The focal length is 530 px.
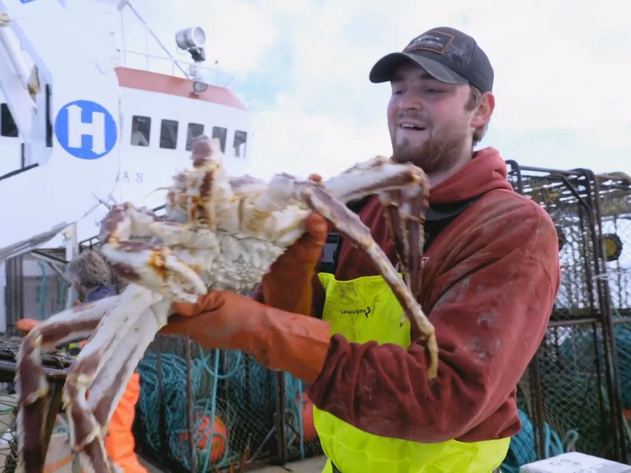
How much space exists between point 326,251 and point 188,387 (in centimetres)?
250

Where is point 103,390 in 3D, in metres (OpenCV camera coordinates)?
(-0.51, 0.37, 1.27)

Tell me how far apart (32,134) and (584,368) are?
17.7 ft

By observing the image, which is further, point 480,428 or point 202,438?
point 202,438

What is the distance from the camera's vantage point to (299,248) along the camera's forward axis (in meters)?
1.47

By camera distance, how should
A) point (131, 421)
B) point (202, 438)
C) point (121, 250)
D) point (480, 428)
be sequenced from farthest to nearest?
point (202, 438), point (131, 421), point (480, 428), point (121, 250)

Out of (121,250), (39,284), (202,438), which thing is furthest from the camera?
(39,284)

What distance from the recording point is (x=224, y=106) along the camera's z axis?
11414 mm

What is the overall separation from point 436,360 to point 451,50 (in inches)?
34.7

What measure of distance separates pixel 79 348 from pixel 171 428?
2.20 metres

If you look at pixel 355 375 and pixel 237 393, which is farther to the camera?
pixel 237 393

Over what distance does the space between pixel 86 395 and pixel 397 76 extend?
124 cm

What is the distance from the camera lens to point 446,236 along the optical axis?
149cm

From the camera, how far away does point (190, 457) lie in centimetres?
396

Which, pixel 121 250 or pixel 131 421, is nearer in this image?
pixel 121 250

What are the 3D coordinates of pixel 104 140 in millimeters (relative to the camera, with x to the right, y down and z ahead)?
(-1823, -828, 4528)

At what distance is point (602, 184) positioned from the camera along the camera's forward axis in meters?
4.50

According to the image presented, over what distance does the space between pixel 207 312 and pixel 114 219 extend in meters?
0.31

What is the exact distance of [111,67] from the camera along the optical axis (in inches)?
177

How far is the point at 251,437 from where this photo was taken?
15.5 ft

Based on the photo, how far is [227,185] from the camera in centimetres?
134

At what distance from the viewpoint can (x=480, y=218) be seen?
1.40m

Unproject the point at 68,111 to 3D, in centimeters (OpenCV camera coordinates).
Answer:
(-209, -106, 442)
